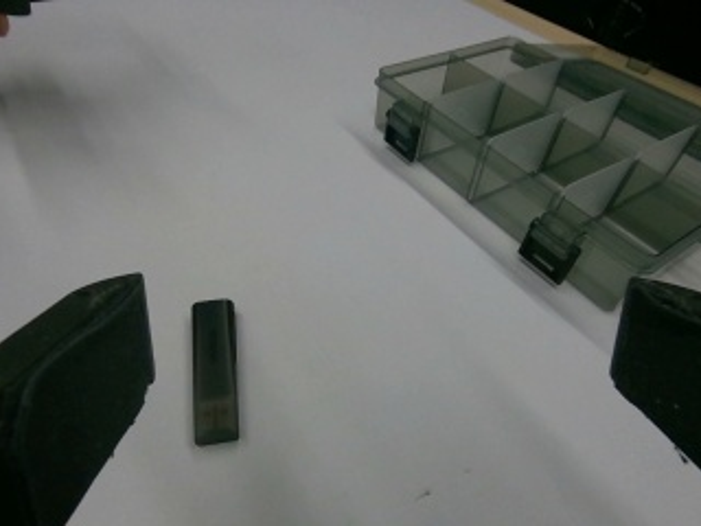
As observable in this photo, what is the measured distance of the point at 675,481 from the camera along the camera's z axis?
0.181 metres

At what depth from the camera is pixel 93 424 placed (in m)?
0.065

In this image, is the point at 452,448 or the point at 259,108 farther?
the point at 259,108

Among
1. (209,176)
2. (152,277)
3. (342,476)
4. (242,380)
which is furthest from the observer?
(209,176)

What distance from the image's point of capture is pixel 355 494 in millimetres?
169

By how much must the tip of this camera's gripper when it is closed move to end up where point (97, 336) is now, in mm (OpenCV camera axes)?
(-42, 4, -46)

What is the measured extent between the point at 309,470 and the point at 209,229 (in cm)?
13.8

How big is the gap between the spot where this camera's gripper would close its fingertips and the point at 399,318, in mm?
114

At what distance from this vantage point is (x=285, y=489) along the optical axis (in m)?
0.168

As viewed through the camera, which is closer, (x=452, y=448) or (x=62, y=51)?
(x=452, y=448)

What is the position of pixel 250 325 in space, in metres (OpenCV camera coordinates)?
(-0.045, 0.028, 0.214)

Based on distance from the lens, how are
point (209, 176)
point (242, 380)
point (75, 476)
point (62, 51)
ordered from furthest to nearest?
point (62, 51)
point (209, 176)
point (242, 380)
point (75, 476)

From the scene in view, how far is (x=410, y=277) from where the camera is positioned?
24.1 cm

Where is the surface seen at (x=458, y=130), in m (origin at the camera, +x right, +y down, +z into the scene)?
(0.059, -0.073, 0.262)

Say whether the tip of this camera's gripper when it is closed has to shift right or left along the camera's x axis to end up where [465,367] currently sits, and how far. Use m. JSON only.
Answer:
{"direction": "right", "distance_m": 0.043}

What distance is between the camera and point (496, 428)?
189mm

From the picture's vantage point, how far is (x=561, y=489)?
0.175m

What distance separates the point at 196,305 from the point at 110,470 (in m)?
0.071

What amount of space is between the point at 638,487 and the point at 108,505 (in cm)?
19.1

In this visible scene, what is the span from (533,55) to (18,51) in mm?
405

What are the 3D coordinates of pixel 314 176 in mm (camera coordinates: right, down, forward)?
(-22, -53, 292)

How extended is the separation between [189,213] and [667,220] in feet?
0.840

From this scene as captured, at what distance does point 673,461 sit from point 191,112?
333 mm

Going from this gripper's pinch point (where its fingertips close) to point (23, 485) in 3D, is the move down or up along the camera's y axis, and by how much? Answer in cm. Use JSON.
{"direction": "down", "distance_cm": 1.9}

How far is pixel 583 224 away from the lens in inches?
8.52

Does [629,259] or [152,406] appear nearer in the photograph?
[152,406]

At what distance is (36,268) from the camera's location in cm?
22.7
